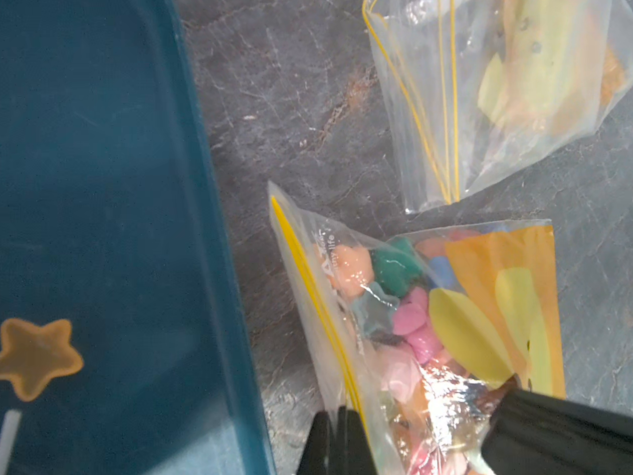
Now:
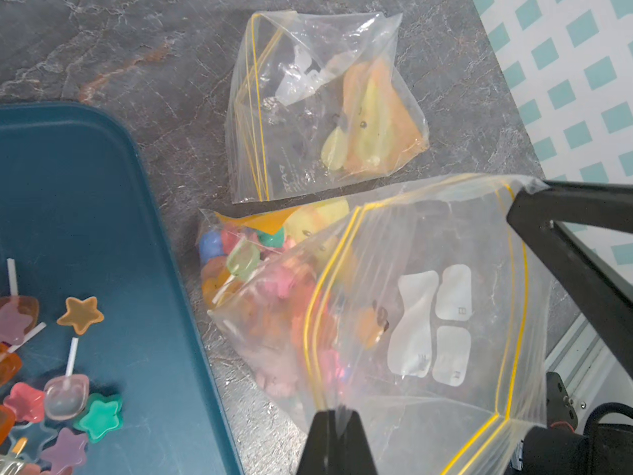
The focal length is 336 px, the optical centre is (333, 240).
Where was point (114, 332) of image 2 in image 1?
[104, 390]
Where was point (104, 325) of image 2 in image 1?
[82, 378]
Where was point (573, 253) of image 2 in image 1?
moved
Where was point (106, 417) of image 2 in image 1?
out of view
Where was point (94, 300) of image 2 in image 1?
[65, 328]
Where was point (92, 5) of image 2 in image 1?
out of view
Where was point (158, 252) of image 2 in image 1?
[199, 239]
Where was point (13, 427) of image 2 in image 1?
out of view
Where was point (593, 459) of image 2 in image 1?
moved
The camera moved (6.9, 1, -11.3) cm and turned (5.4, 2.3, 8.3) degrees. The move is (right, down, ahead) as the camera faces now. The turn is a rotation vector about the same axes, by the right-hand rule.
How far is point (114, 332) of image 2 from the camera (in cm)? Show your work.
Same point in image 1: (104, 390)
Lens distortion: small, but non-square pixels can throw off triangulation
Estimated depth ~ 21.1 cm
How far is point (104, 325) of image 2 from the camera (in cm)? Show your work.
Same point in image 1: (82, 378)
Lens distortion: small, but non-square pixels can throw off triangulation
Estimated depth ~ 20.9 cm
